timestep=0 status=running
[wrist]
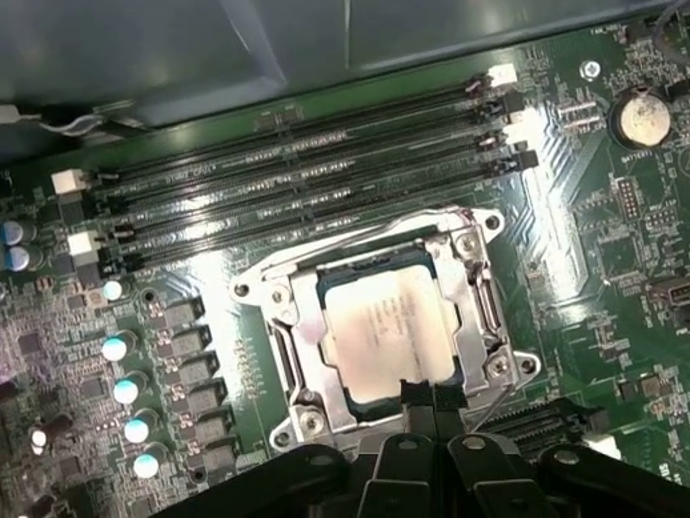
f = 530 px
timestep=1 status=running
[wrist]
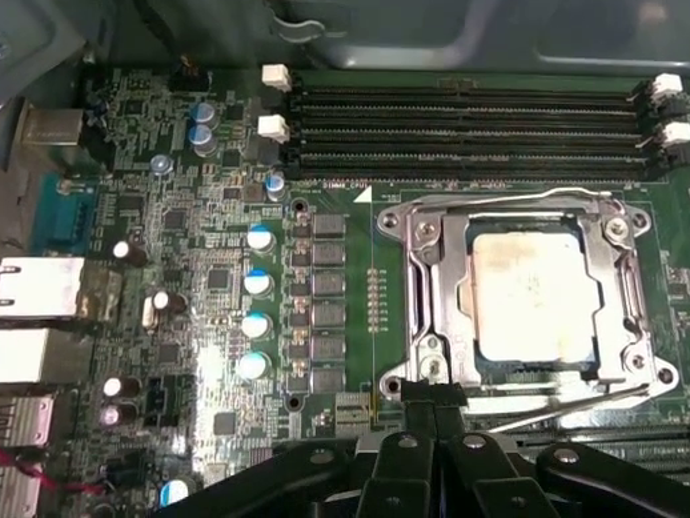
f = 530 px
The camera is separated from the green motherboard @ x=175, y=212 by 7.4 in.
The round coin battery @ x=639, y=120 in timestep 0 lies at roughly 7.9 in from the camera.
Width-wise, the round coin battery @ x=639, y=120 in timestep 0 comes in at 0.9 in.
